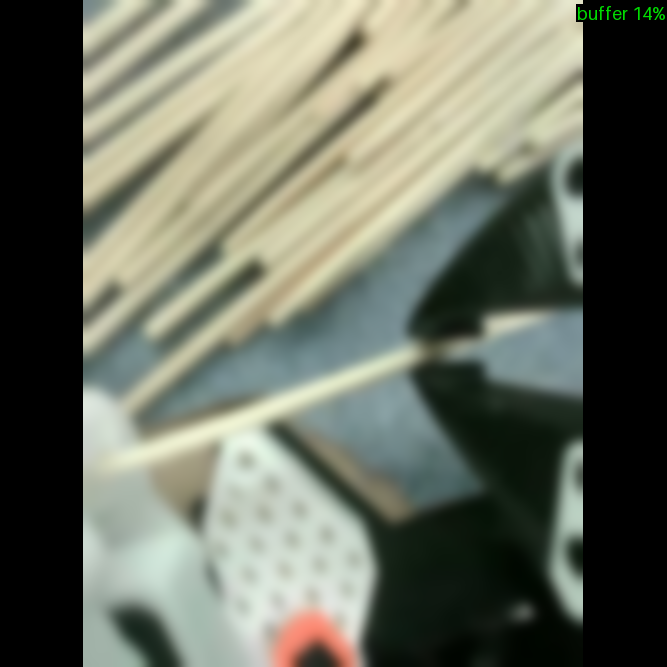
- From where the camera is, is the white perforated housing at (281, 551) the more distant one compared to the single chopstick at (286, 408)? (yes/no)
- Yes.
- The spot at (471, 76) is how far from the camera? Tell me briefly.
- I'd say 14.1 cm.
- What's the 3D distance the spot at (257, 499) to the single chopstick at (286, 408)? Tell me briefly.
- It comes to 3.9 cm.
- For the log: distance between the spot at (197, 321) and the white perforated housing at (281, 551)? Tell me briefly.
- Roughly 7.5 cm in a straight line.
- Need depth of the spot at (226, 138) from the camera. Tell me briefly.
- Around 14.0 cm.
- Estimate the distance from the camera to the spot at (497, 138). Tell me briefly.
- It's about 14.5 cm away.
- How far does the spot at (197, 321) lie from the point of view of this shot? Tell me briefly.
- About 15.0 cm from the camera.
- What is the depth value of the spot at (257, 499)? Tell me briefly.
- 14.1 cm.
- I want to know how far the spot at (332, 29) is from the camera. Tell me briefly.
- 13.9 cm or so.
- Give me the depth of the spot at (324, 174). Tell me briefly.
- Depth: 14.2 cm.
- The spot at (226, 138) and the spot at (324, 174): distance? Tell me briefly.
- Estimated: 3.1 cm.
